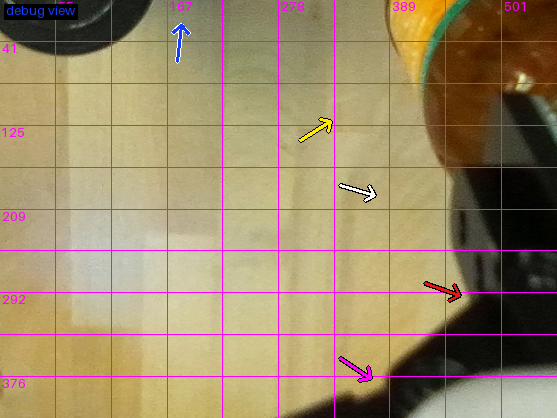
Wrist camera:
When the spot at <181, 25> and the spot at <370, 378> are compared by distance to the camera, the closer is the spot at <181, 25>.
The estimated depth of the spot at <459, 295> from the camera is 38.7 centimetres.
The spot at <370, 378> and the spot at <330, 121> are 12.0 centimetres apart.
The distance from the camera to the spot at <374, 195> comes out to 36.3 centimetres.
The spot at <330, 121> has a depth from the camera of 34.7 centimetres.
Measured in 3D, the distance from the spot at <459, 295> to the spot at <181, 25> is 15.9 centimetres.
